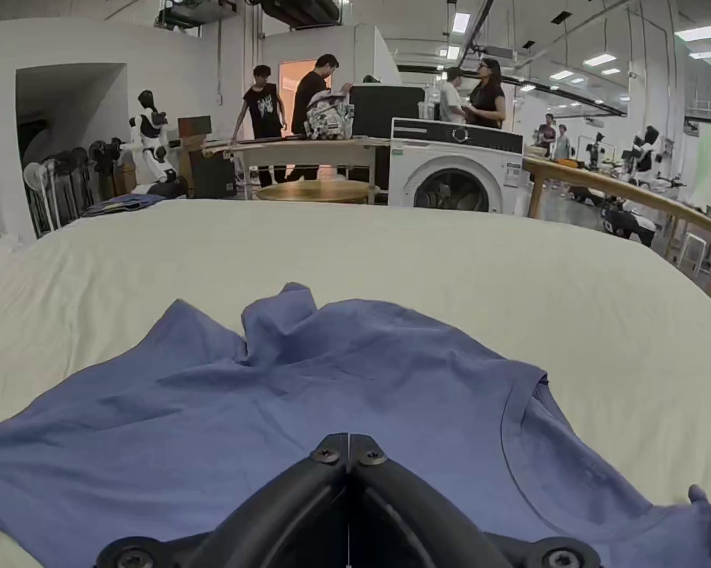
(1) How far does point (158, 361) lie from the point of view of this shot? Tell me briefly.
Solution: 0.9 feet from the camera.
(2) What's the camera depth reading for point (214, 157)? Answer in a sentence.
Solution: It's about 11.5 feet away.
(3) farther from camera: point (376, 44) than point (336, 156)? Answer yes or no.
Solution: yes
(4) is point (311, 278) more distant from the lens than point (132, 114)
Answer yes or no.
Solution: no
(5) In this picture, how far from the camera is point (590, 398)? Answer in a sentence.
Solution: That's 0.8 feet.
